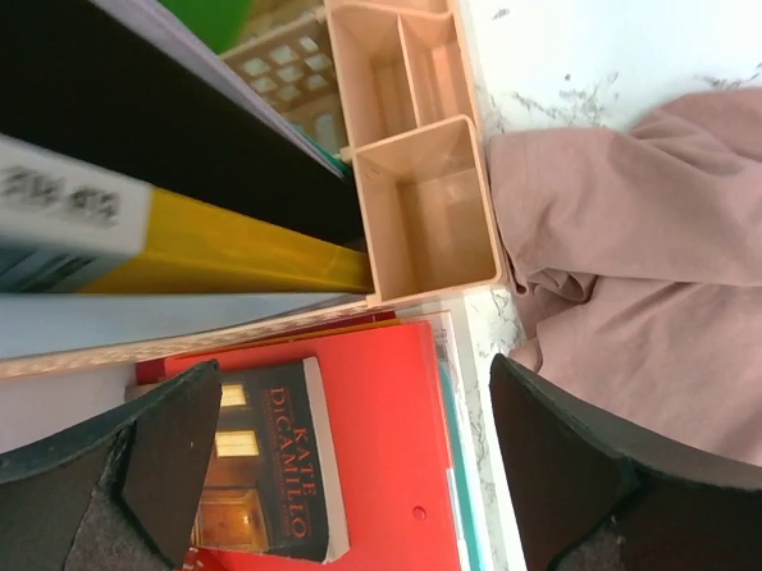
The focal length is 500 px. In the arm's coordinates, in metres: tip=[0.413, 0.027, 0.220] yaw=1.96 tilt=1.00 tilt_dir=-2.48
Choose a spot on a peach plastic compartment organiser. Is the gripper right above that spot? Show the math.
Peach plastic compartment organiser: at (424, 199)
Where the gripper would land: (473, 353)
Error right in the image ≈ -0.028 m
Error up in the image ≈ 0.104 m
Image right, in the arm's axes = (cos(yaw), sin(yaw)) = (cos(1.96), sin(1.96)) = (-0.379, 0.925)
Image up, in the arm's axes = (-sin(yaw), cos(yaw)) = (-0.925, -0.379)
Move = error right · image right + error up · image up = -0.028 · (-0.379, 0.925) + 0.104 · (-0.925, -0.379) = (-0.086, -0.065) m
New position = tip + move = (0.413, 0.027) + (-0.086, -0.065) = (0.327, -0.038) m
Distance to move = √((-0.086)² + (-0.065)²) = 0.108 m
Lined up (within 0.02 m)? 0.108 ≥ 0.02, so no
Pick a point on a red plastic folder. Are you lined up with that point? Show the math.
Red plastic folder: at (379, 371)
Where the gripper would land: (473, 353)
Error right in the image ≈ -0.049 m
Error up in the image ≈ -0.010 m
Image right, in the arm's axes = (cos(yaw), sin(yaw)) = (cos(1.96), sin(1.96)) = (-0.379, 0.925)
Image up, in the arm's axes = (-sin(yaw), cos(yaw)) = (-0.925, -0.379)
Move = error right · image right + error up · image up = -0.049 · (-0.379, 0.925) + (-0.010) · (-0.925, -0.379) = (0.028, -0.042) m
New position = tip + move = (0.413, 0.027) + (0.028, -0.042) = (0.441, -0.015) m
Distance to move = √(0.028² + (-0.042)²) = 0.050 m
Lined up (within 0.02 m)? 0.050 ≥ 0.02, so no
